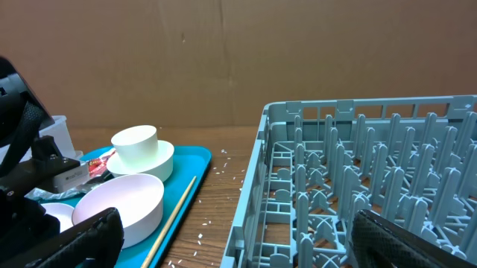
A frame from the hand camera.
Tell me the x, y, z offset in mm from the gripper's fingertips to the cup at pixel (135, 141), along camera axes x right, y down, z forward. (-169, -21, 309)
